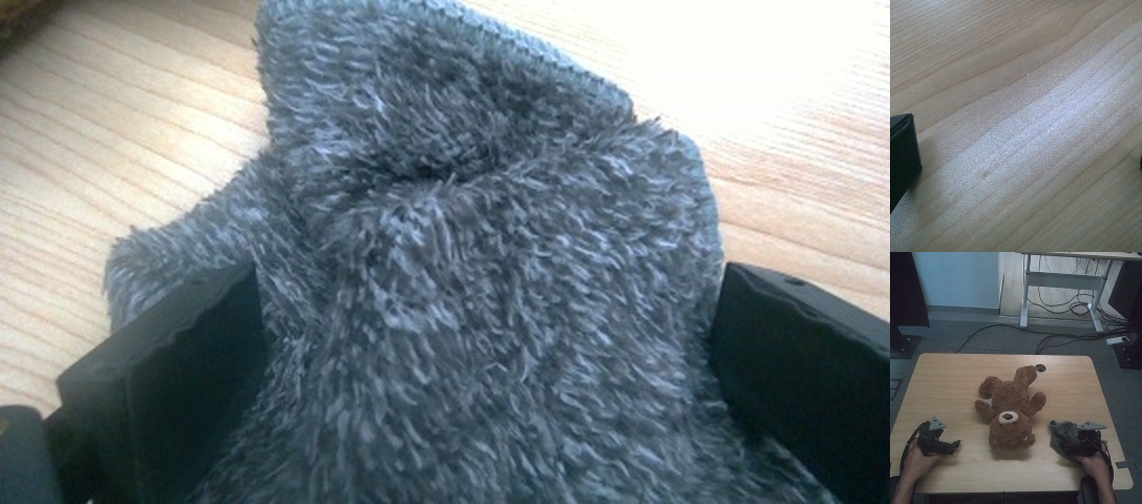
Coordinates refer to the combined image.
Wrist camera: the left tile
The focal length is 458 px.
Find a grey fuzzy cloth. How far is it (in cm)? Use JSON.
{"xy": [463, 274], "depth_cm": 8.5}
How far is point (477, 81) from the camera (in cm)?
9.9
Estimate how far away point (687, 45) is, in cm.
14.0
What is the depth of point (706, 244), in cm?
9.1
